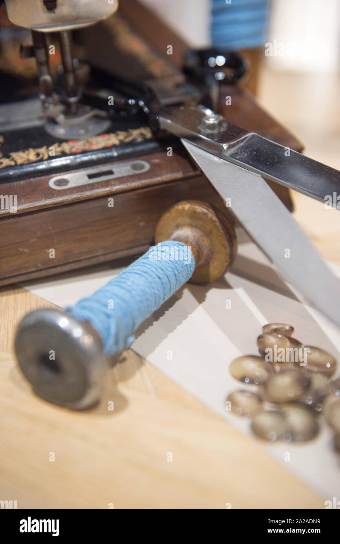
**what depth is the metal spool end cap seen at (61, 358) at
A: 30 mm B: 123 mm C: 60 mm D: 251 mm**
D: 251 mm

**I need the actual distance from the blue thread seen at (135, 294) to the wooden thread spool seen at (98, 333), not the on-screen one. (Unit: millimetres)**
24 mm.

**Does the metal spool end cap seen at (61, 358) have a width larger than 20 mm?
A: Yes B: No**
A: Yes

